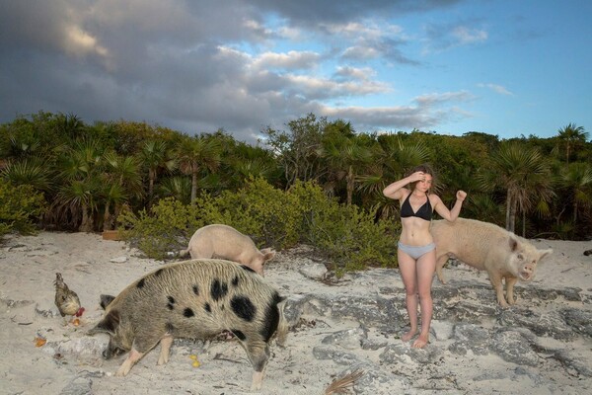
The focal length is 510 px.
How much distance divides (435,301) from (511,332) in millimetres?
1561

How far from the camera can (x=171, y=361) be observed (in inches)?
250

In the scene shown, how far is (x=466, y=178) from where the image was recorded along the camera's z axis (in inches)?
829

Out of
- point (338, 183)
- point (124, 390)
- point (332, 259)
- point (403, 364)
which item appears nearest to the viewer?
point (124, 390)

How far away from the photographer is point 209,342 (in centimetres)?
685

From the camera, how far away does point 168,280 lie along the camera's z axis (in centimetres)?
543

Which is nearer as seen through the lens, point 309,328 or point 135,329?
point 135,329

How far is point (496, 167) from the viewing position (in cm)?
1795

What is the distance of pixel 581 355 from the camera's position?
677 centimetres

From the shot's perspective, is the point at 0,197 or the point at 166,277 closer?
the point at 166,277

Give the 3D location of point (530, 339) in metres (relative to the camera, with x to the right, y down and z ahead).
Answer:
(3.30, 1.99, 7.21)

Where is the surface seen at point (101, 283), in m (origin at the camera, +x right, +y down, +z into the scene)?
(-3.40, 1.51, 8.93)

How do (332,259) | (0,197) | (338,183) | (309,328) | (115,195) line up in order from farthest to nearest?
1. (338,183)
2. (115,195)
3. (0,197)
4. (332,259)
5. (309,328)

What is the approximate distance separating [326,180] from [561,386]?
19.3 m

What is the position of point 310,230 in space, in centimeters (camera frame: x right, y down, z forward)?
(34, 80, 1233)

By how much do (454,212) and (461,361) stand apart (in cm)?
192

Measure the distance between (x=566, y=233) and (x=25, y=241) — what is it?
20.0 m

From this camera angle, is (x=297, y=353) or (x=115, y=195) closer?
(x=297, y=353)

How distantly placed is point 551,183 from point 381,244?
1186 centimetres

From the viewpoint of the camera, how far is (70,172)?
16.1 meters

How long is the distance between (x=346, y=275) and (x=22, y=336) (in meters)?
5.82

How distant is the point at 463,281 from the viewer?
9.50m

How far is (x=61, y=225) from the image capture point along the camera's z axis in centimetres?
1725
